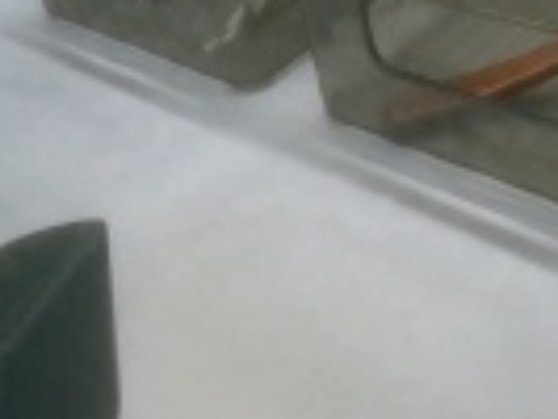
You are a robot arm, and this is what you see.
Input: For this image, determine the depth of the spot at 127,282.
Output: Its depth is about 28.7 cm.
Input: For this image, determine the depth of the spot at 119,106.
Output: Its depth is about 36.7 cm.
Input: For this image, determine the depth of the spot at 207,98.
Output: Its depth is about 35.9 cm.
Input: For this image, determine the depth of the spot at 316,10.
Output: Its depth is about 29.7 cm.
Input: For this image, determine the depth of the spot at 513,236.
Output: Its depth is about 26.5 cm.
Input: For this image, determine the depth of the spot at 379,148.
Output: Its depth is about 31.2 cm.
